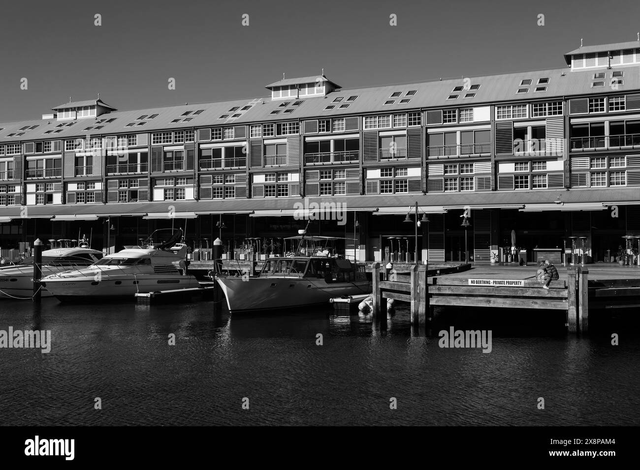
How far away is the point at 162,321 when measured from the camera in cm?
2447

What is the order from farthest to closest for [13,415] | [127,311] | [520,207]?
[520,207] > [127,311] > [13,415]

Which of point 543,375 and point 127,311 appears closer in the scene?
point 543,375

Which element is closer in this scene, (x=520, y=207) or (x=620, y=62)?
(x=520, y=207)

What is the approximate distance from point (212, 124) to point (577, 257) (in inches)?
1338

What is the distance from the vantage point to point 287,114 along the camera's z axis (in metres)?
53.2

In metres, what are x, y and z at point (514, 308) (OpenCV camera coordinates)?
(6.87, 2.58, 20.17)

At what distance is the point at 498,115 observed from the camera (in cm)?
4594

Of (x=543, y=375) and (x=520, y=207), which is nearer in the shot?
(x=543, y=375)

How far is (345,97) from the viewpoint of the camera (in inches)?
2163

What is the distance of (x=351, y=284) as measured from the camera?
3069 centimetres

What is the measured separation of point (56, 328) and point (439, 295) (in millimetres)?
15046

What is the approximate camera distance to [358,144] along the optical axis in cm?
5019

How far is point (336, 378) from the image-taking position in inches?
592

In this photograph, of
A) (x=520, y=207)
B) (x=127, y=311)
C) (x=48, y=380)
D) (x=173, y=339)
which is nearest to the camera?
(x=48, y=380)

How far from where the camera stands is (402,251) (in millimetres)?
46719

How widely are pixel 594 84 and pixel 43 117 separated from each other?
61117 millimetres

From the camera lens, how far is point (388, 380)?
14.8 meters

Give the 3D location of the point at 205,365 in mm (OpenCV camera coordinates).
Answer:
(-3308, 3763, 16516)

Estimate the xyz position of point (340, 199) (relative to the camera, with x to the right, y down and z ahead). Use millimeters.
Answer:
(1775, -2985, 48469)

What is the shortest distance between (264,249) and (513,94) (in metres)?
24.1

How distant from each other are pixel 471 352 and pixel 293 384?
642 centimetres

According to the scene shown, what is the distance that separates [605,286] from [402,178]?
2909 centimetres
